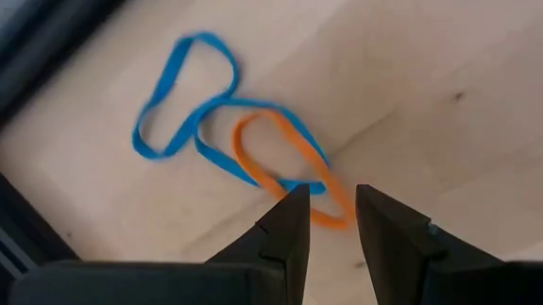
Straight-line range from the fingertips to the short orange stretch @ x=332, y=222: 46 mm.
